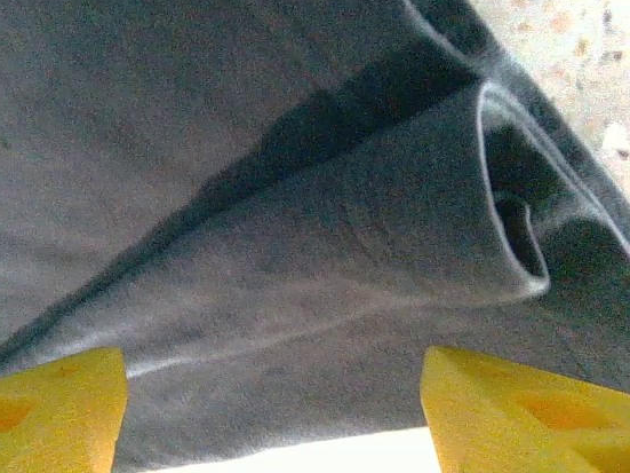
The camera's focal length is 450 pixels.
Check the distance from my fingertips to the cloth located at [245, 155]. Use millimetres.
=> 47mm.
